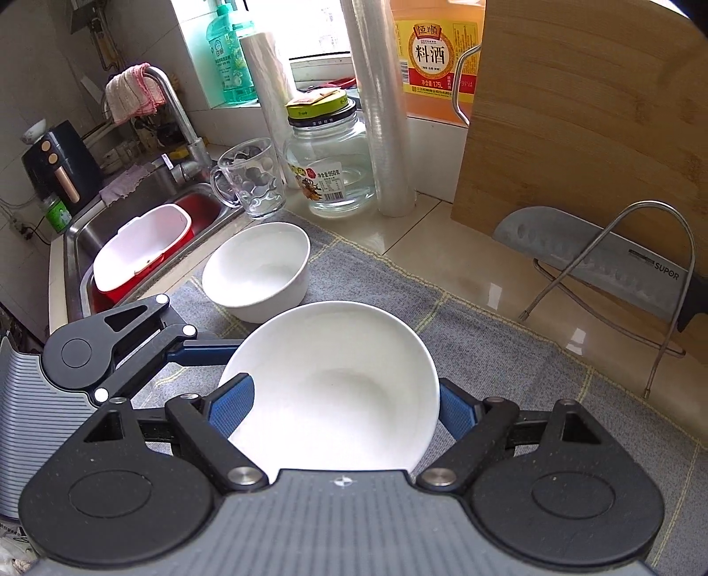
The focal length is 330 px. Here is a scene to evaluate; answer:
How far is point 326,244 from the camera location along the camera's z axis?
372 mm

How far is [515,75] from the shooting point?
0.184 m

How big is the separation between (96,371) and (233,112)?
65.8cm

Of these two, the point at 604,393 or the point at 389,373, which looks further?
the point at 604,393

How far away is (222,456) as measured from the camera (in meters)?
0.063

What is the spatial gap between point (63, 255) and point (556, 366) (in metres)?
0.972

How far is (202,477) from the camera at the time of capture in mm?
54

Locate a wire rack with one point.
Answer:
[691,254]

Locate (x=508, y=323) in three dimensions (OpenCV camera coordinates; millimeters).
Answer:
(145, 17, 262)

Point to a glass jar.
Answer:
[330,169]

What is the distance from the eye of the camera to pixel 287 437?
0.483ft

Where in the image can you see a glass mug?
(248, 182)

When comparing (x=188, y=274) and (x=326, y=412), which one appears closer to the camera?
(x=326, y=412)

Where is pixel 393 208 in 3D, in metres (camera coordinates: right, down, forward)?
(0.061, -0.115, 0.382)

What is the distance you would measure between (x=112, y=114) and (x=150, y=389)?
1.826 ft

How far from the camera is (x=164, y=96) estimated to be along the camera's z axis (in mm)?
459

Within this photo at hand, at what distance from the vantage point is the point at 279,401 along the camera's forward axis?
157 millimetres

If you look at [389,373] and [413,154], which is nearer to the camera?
[389,373]

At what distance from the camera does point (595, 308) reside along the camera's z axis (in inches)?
9.74

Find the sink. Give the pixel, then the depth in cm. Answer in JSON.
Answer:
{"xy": [89, 231], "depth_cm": 70.9}

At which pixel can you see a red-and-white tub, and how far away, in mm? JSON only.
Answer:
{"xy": [142, 248], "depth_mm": 545}

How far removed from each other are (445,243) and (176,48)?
767 mm
